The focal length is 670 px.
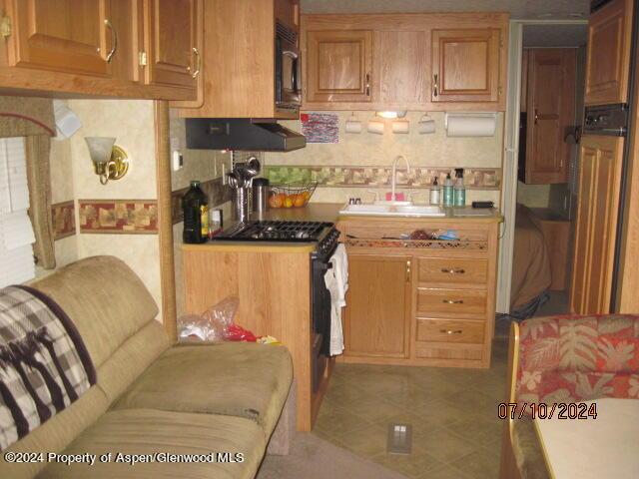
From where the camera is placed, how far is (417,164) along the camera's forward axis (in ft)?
15.4

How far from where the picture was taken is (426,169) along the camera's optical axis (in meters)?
4.69

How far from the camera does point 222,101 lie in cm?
332

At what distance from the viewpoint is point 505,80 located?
4250mm

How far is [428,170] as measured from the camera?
4.69 metres

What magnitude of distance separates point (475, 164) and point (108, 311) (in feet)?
9.88

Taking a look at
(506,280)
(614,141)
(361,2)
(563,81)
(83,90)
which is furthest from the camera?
(563,81)

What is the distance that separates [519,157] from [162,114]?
462cm

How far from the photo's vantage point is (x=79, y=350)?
2145mm

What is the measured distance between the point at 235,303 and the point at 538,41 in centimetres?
386

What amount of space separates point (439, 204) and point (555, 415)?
9.65 ft

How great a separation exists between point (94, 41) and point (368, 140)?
2897mm

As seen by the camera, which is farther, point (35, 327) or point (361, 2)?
point (361, 2)

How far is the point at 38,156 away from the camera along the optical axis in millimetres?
2531

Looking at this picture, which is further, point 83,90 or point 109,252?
point 109,252

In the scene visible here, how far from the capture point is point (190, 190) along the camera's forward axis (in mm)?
3178

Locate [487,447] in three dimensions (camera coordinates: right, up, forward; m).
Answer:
(0.79, -0.98, 3.15)

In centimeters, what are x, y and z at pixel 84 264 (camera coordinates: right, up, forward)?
(-92, -10, 261)

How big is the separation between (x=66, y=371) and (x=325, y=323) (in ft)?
5.12

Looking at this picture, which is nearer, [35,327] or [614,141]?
[35,327]

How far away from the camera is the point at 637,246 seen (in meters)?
2.65

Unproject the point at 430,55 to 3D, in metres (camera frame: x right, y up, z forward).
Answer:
(0.71, 1.18, 4.27)

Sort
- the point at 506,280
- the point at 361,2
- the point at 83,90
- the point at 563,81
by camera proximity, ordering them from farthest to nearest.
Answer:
the point at 563,81 → the point at 506,280 → the point at 361,2 → the point at 83,90
